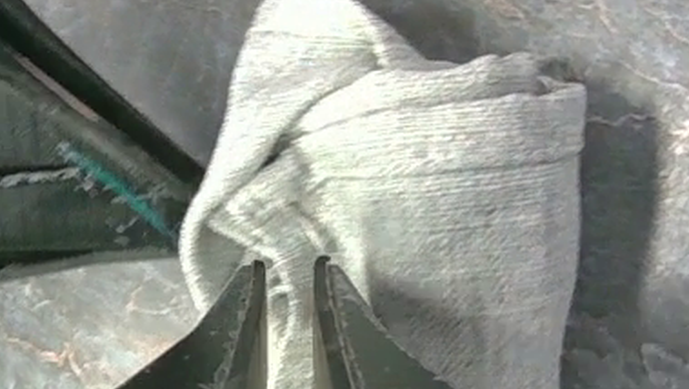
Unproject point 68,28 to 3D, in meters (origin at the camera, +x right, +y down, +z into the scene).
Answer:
(-0.095, -0.057, 0.265)

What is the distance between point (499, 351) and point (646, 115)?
1.88 inches

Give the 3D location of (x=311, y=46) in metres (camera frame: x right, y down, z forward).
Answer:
(-0.007, -0.029, 0.153)

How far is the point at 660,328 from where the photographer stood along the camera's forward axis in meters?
0.136

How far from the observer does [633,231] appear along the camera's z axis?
0.458 ft

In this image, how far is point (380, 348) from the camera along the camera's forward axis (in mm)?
101

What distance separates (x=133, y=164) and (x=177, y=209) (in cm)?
1.5

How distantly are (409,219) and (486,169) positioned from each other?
16mm

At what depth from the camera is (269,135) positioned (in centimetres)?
15.2

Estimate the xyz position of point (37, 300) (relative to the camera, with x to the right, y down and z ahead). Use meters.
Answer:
(-0.111, 0.038, 0.278)

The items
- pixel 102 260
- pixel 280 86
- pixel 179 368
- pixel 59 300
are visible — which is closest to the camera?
pixel 179 368

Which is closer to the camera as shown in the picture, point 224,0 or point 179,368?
point 179,368

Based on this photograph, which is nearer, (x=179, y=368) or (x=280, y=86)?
(x=179, y=368)

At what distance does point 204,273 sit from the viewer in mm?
170

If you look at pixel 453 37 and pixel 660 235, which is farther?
pixel 453 37

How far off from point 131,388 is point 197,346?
1.4 cm

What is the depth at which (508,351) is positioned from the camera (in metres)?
0.134

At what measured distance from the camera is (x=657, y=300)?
0.137 meters

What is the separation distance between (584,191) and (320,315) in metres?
0.055

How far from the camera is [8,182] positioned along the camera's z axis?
0.167 meters

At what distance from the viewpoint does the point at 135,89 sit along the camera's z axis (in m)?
0.238

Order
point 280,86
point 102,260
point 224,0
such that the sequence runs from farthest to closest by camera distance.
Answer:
point 224,0 → point 102,260 → point 280,86
